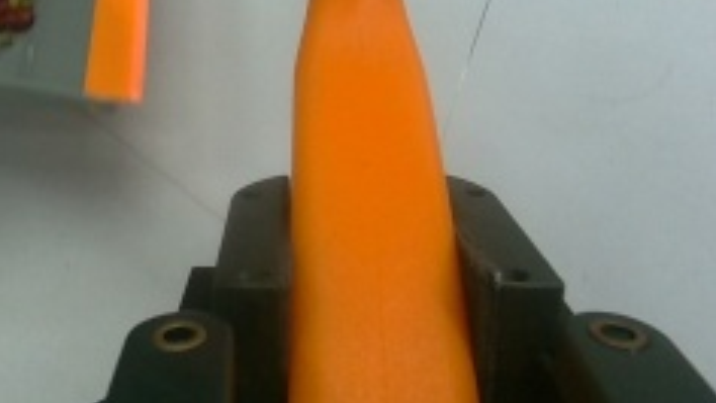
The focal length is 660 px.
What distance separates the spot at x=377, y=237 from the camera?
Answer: Around 8.9 cm.
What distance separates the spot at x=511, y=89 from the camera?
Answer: Around 27.0 cm.
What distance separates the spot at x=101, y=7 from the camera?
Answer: Around 21.0 cm.
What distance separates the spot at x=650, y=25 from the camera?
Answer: Around 29.7 cm.
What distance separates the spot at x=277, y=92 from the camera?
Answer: Around 26.5 cm.
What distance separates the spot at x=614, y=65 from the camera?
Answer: Around 27.9 cm.
